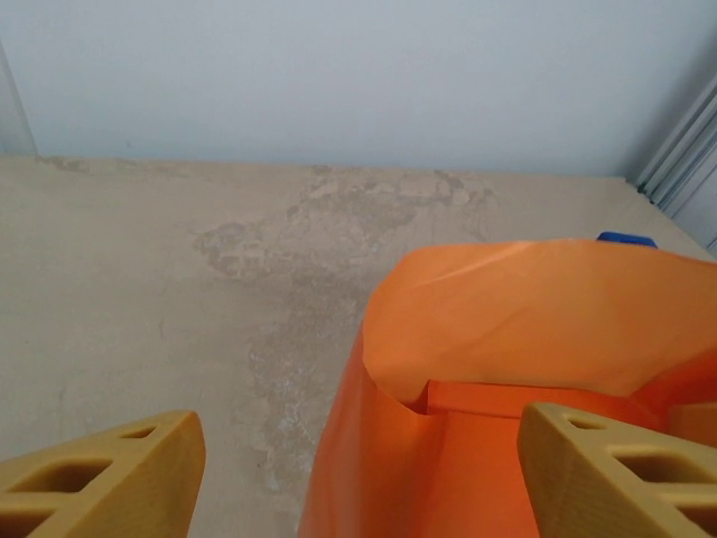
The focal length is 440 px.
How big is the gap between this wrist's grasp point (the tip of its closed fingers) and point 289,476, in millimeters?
211

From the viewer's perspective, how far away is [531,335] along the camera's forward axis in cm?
15.9

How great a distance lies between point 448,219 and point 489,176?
14.7 centimetres

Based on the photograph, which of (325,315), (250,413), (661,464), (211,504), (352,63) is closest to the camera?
(661,464)

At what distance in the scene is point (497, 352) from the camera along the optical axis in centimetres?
16.1

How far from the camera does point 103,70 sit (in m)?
0.462

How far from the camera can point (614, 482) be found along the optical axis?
0.201 feet

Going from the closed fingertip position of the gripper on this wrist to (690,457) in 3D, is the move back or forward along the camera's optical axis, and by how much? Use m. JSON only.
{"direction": "back", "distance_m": 0.026}

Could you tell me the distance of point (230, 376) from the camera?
31.7 cm

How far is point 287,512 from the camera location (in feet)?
0.852

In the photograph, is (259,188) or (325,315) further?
(259,188)

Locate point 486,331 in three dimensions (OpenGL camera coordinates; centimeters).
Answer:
(4.6, -2.3, -15.3)

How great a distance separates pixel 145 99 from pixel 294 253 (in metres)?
0.262

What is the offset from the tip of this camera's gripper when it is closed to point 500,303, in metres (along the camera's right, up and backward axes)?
(0.048, 0.022, -0.052)

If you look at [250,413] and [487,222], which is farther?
[487,222]

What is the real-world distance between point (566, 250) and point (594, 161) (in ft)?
2.378

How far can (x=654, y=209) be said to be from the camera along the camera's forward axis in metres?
0.652

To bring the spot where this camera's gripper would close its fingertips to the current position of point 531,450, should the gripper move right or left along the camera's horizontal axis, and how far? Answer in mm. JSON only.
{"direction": "right", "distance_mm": 36}

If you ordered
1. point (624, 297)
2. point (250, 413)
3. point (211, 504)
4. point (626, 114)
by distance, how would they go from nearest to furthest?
point (624, 297) < point (211, 504) < point (250, 413) < point (626, 114)

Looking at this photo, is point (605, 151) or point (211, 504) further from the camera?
point (605, 151)

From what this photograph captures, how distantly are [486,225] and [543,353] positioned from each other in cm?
38.2

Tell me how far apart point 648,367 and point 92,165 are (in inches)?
20.21

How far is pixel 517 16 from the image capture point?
21.10 inches

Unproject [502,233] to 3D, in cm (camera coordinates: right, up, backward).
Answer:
(17.8, 3.9, -52.2)

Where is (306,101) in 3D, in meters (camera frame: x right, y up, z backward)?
(-0.059, 0.205, -0.542)

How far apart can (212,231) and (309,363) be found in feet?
0.570

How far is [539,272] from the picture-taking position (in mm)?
142
